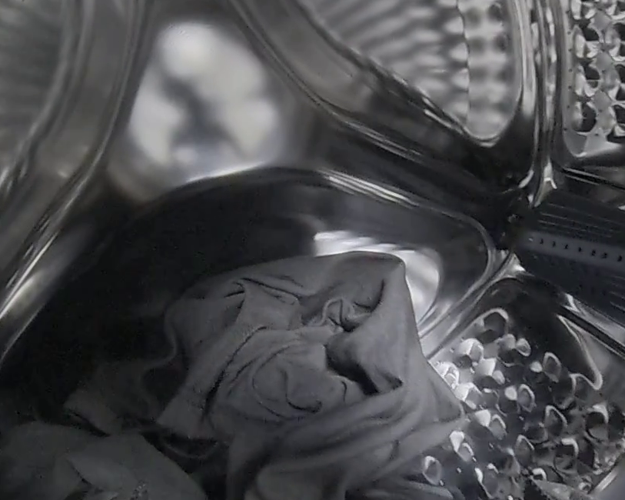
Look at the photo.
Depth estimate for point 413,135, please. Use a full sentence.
The range from the camera to point 413,135 is 9.7 in.
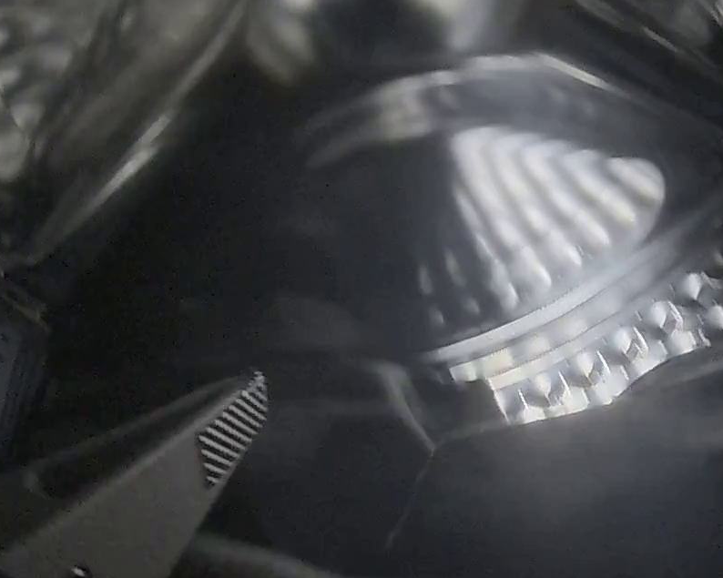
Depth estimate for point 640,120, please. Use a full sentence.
The range from the camera to point 640,120 is 7.5 in.
